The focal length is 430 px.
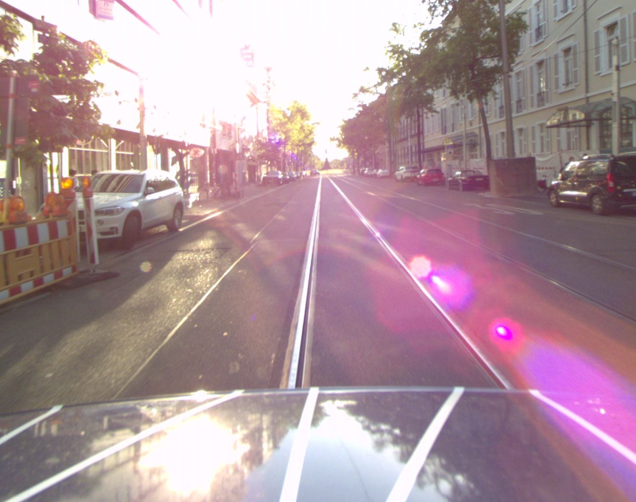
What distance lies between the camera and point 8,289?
5323mm

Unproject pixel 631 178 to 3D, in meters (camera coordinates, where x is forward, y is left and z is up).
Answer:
(11.94, -8.87, 2.11)

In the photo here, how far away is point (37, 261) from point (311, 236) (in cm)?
599

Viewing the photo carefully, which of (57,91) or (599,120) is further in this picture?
(599,120)

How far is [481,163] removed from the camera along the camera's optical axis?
112 ft

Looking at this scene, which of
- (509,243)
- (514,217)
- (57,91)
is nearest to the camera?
(57,91)

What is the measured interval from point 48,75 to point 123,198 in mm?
3834

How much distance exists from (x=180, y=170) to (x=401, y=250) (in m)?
24.9

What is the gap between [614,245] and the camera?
27.8 ft

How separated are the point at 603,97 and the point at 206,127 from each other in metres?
26.2

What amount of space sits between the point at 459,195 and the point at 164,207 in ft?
54.5

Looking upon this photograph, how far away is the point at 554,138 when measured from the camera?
24615mm

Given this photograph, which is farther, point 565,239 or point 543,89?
point 543,89

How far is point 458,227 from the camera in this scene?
11253 mm

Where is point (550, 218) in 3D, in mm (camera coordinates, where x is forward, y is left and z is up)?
(12661, -6869, 1024)

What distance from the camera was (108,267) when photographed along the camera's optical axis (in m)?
8.40

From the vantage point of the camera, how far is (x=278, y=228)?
1249 cm

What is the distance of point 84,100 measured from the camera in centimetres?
643

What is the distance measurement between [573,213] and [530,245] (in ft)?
22.3

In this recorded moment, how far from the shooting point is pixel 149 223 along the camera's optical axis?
10368 mm

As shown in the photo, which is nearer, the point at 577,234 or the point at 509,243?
the point at 509,243

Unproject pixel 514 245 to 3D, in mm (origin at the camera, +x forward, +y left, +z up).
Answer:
(8713, -3950, 166)

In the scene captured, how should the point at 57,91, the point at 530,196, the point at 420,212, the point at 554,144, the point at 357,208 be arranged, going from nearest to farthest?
the point at 57,91
the point at 420,212
the point at 357,208
the point at 530,196
the point at 554,144
